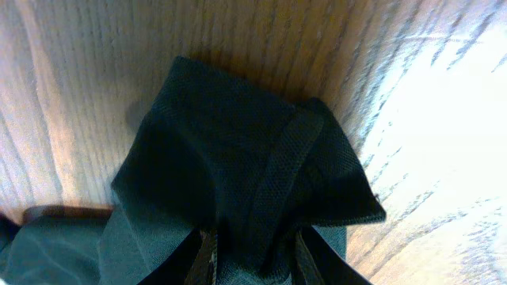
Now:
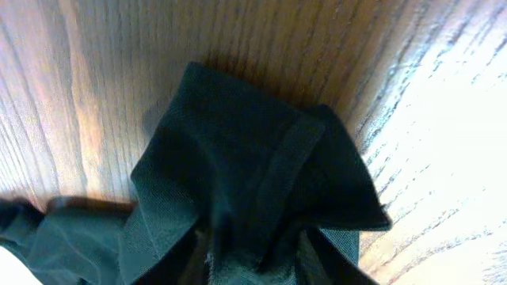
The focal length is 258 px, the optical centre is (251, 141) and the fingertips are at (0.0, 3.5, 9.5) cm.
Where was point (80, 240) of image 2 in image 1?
[58, 251]
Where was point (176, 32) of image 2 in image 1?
[137, 24]
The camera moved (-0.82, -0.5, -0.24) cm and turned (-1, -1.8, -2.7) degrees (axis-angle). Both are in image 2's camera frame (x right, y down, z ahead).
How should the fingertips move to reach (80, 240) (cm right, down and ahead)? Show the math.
Same point in image 1: (58, 251)
Lens distortion: small
With the camera's turn undone = (58, 251) rotated by (1, 1.8, 2.7) degrees = (67, 235)
Disparity in x = 67 - 80 = -13 px
Pixels from centre = 67 - 251 = -184 px
Depth = (focal length · move right - pixels from centre · move ahead) / disparity = (258 · (-0.82) - (-184) · (-0.24)) / (-13) = (-211.56 - 44.16) / (-13) = -255.72 / (-13) = 19.7 cm
Right of the camera ≈ -13.2 cm
Down from the camera ≈ 7.7 cm
Offset = (right, down, depth) - fingertips = (-13.2, 7.7, 19.7) - (0.0, 3.5, 9.5) = (-13.2, 4.2, 10.2) cm
Between the fingers? no
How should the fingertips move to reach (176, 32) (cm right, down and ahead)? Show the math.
Same point in image 1: (137, 24)
Lens distortion: small
With the camera's turn undone = (137, 24) rotated by (1, 1.8, 2.7) degrees = (151, 15)
Disparity in x = 151 - 176 = -25 px
Pixels from centre = 151 - 251 = -100 px
Depth = (focal length · move right - pixels from centre · move ahead) / disparity = (258 · (-0.82) - (-100) · (-0.24)) / (-25) = (-211.56 - 24) / (-25) = -235.56 / (-25) = 9.4 cm
Right of the camera = (x - centre x) · depth / focal length = (176 - 251) · 9.4 / 258 = -2.7 cm
Down from the camera = (y - centre y) · depth / focal length = (32 - 141) · 9.4 / 258 = -4.0 cm
Offset = (right, down, depth) - fingertips = (-2.7, -4.0, 9.4) - (0.0, 3.5, 9.5) = (-2.7, -7.5, -0.1) cm
Between the fingers? no
